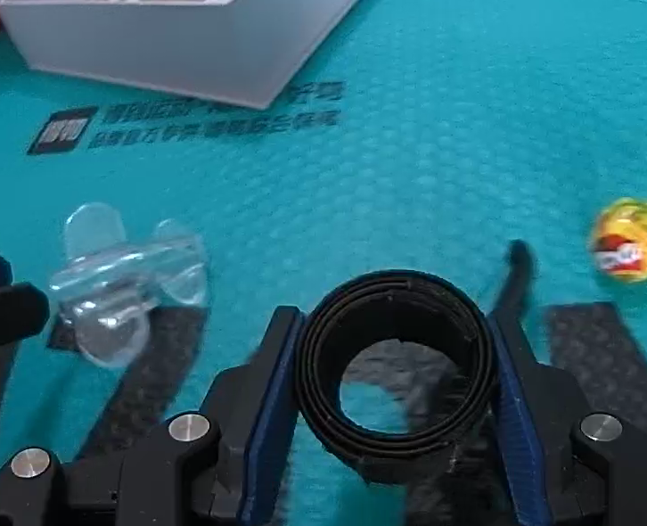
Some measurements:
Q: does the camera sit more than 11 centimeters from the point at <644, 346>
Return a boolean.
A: true
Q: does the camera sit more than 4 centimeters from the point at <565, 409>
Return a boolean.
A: true
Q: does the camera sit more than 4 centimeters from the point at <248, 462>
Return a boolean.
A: true
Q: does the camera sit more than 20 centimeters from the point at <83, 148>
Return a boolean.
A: true
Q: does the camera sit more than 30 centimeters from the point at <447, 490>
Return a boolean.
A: false
